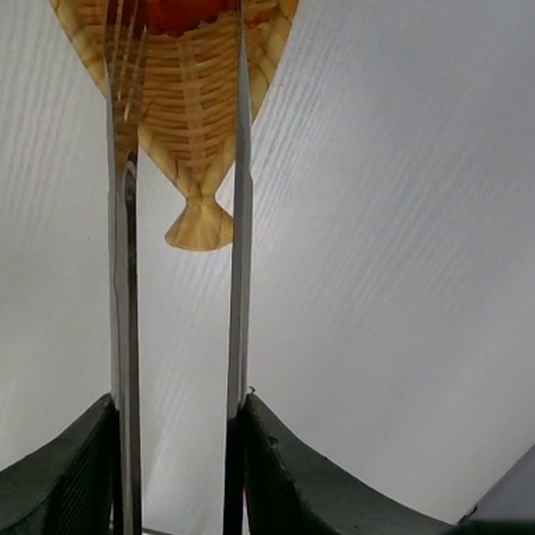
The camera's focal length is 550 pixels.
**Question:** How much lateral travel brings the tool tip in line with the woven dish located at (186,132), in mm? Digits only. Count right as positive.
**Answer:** 2

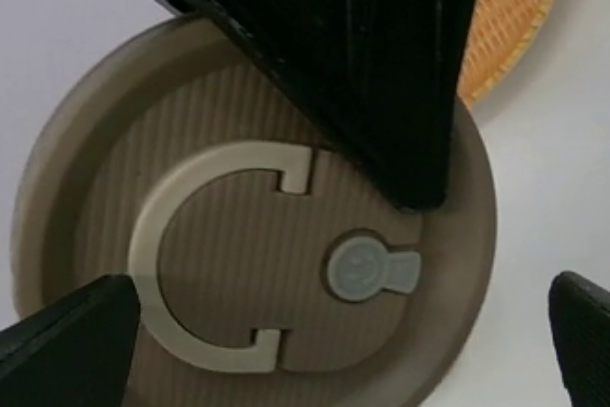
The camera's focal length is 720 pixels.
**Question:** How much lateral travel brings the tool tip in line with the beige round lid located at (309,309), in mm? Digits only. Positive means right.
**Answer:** -7

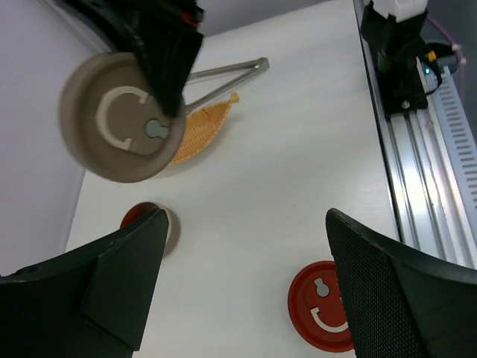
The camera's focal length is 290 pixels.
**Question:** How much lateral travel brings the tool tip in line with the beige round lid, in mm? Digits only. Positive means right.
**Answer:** -111

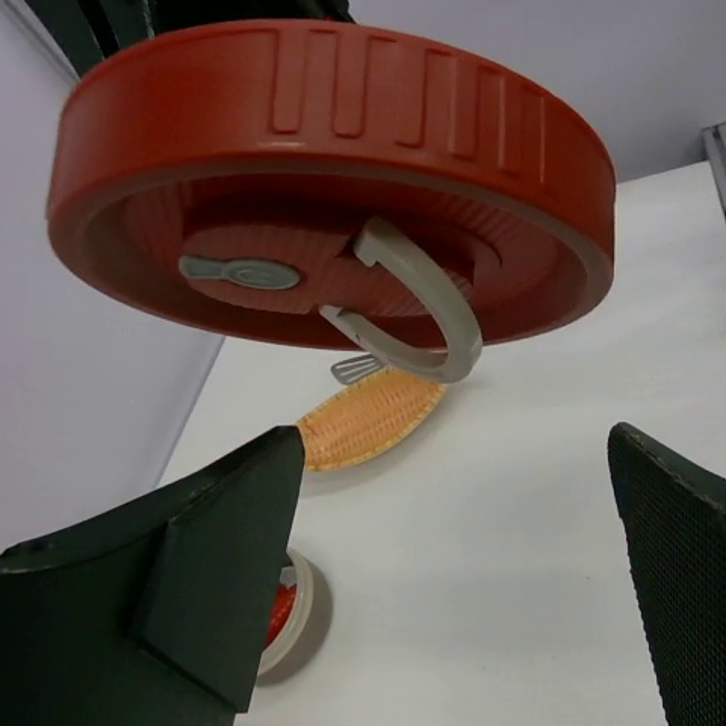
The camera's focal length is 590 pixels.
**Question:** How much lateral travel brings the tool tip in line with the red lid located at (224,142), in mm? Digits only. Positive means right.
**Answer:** -30

